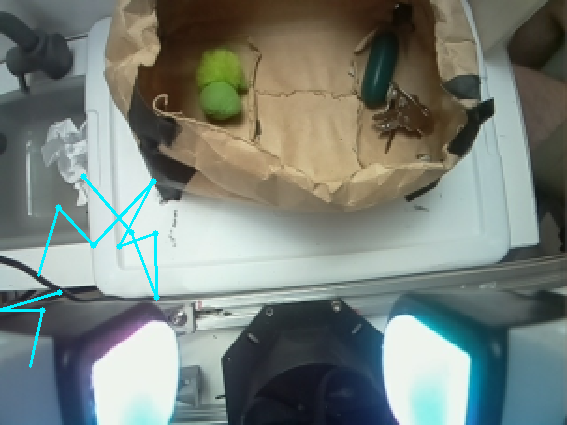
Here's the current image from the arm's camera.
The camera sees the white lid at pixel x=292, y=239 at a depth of 28 cm.
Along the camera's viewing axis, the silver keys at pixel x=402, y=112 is 27 cm out.
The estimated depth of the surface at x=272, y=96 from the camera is 29 cm.
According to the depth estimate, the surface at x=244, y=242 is 28 cm from the camera.
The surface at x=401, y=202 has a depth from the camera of 28 cm.
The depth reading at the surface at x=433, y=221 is 28 cm.
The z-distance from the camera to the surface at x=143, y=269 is 28 cm.
